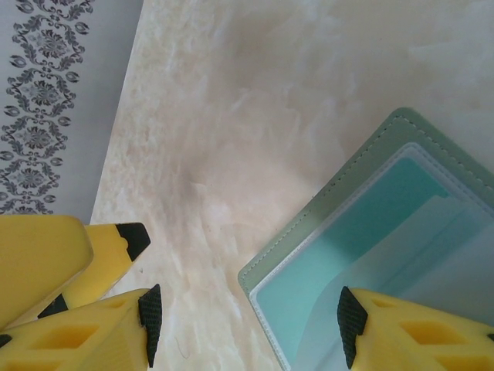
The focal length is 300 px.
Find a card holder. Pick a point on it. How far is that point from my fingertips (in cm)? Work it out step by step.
Where the fingertips would meet: at (249, 303), depth ≈ 9.3 cm
Card holder: at (409, 174), depth ≈ 9.7 cm
Ahead = object depth - fingertip depth = 9.7 - 9.3 = 0.4 cm
Right of the fingertips ≈ 5.2 cm
Down from the fingertips ≈ -4.0 cm
Straight-line distance = √(ahead² + right² + down²) = √(0.4² + 5.2² + (-4.0)²) = 6.6 cm
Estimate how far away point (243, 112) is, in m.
0.176
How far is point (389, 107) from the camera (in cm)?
11.0
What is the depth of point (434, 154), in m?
0.096
